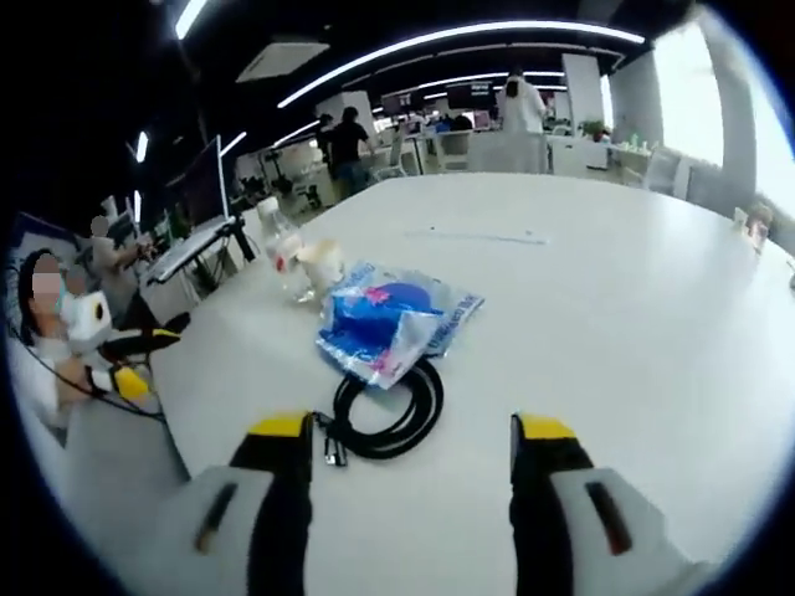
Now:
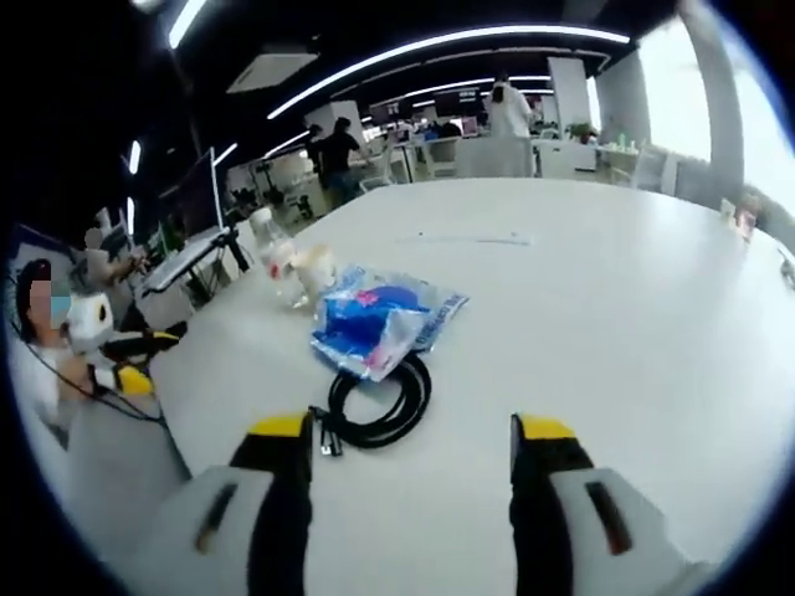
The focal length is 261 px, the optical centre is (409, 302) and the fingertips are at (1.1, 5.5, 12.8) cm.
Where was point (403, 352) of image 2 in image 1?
[415, 357]
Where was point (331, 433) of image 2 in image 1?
[335, 442]
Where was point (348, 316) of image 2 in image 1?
[357, 316]
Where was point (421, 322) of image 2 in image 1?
[434, 324]
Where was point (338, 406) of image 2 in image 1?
[344, 412]
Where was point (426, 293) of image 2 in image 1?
[439, 292]
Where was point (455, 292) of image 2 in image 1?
[469, 293]
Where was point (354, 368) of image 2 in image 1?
[362, 371]
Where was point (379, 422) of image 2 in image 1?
[387, 432]
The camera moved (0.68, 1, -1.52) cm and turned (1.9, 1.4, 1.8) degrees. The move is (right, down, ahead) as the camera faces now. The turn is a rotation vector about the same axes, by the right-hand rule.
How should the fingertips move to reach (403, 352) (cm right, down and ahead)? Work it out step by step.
In image 1: (415, 357)
Lens distortion: small
With the camera's turn undone = (415, 357) rotated by (-1.9, -1.4, -1.8) degrees = (411, 366)
Parallax in y = 366 - 352 = 14 px
Pixels from centre = 366 - 302 = 64 px
Depth = (focal length × move down - pixels from centre × move ahead) / parallax = (261 × 1 - 64 × (-1.52)) / 14 = (261 - (-97.28)) / 14 = 358.28 / 14 = 25.6 cm
Right of the camera = (x - centre x) × depth / focal length = (403 - 409) × 25.6 / 261 = -0.6 cm
Down from the camera = (y - centre y) × depth / focal length = (352 - 302) × 25.6 / 261 = 4.9 cm
Offset = (right, down, depth) - fingertips = (-0.6, 4.9, 25.6) - (1.1, 5.5, 12.8) = (-1.7, -0.6, 12.8) cm
Would the fingertips close on that exact spot? no
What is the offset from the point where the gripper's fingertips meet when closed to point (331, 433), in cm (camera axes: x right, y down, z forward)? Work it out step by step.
In image 1: (335, 442)
Lens distortion: large, but it mostly cancels out here
With the camera's turn undone = (335, 442) rotated by (-1.9, -1.4, -1.8) degrees = (331, 457)
Parallax in y = 457 - 433 = 24 px
Pixels from centre = 457 - 302 = 155 px
Depth = (focal length × move down - pixels from centre × move ahead) / parallax = (261 × 1 - 155 × (-1.52)) / 24 = (261 - (-235.6)) / 24 = 496.6 / 24 = 20.7 cm
Right of the camera ≈ -7.1 cm
Down from the camera ≈ 11.9 cm
Offset = (right, down, depth) - fingertips = (-7.1, 11.9, 20.7) - (1.1, 5.5, 12.8) = (-8.2, 6.4, 7.9) cm
Would the fingertips close on that exact spot? no
